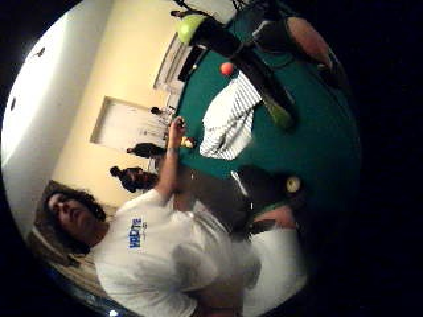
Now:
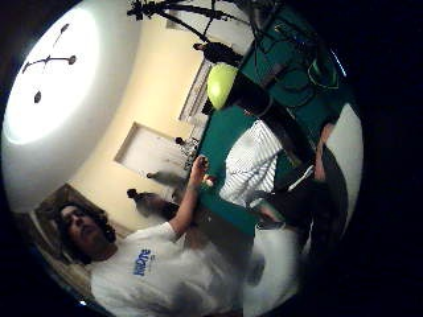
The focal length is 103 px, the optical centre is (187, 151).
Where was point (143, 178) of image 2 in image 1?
[123, 155]
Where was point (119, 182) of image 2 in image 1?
[99, 163]
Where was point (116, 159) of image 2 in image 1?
[92, 139]
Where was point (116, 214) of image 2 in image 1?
[103, 195]
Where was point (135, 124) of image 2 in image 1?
[106, 99]
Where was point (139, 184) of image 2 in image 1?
[120, 161]
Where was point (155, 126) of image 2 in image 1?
[128, 97]
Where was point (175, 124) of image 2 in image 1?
[149, 93]
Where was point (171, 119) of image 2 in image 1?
[145, 88]
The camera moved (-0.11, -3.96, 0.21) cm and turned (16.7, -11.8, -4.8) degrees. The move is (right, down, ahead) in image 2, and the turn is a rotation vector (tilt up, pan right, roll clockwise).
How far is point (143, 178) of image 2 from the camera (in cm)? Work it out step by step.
In image 1: (123, 155)
Lens distortion: too large to triangulate
Estimated depth ≈ 285.8 cm
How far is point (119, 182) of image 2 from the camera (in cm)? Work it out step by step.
In image 1: (99, 163)
Lens distortion: too large to triangulate
Estimated depth ≈ 251.8 cm
